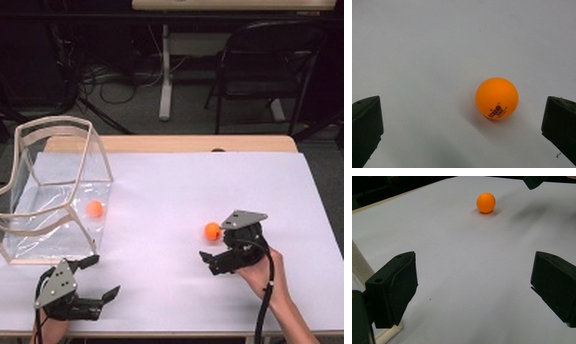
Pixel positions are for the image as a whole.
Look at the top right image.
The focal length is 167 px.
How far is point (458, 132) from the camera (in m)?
0.164
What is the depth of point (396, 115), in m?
0.170
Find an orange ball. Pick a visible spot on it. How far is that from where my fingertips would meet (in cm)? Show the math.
Where the fingertips would meet: pixel (461, 101), depth ≈ 11.2 cm
Orange ball: pixel (496, 98), depth ≈ 14.2 cm
Forward = object depth - fingertip depth = 14.2 - 11.2 = 3.0 cm
Right of the fingertips ≈ 3.3 cm
Down from the fingertips ≈ 0.0 cm
Straight-line distance = sqrt(forward^2 + right^2 + down^2) = sqrt(3.0^2 + 3.3^2 + 0.0^2) = 4.5 cm
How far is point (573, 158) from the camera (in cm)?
7.3
